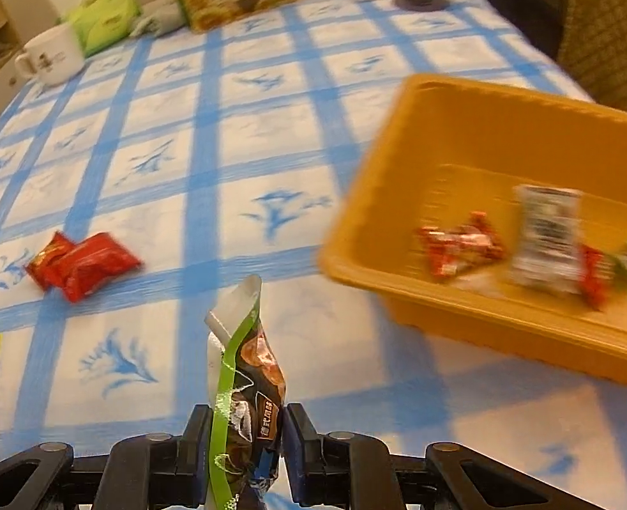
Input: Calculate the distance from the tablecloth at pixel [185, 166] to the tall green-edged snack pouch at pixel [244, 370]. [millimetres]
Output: That's roughly 327 mm.
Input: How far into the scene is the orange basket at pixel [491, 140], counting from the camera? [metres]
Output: That's 0.344 m.
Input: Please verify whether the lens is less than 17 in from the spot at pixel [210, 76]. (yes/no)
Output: no
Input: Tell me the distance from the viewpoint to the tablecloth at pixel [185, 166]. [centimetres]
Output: It's 41.8 cm away.
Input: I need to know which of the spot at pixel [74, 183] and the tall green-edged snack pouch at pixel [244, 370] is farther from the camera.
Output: It would be the spot at pixel [74, 183].
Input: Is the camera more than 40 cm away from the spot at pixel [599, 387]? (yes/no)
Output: no
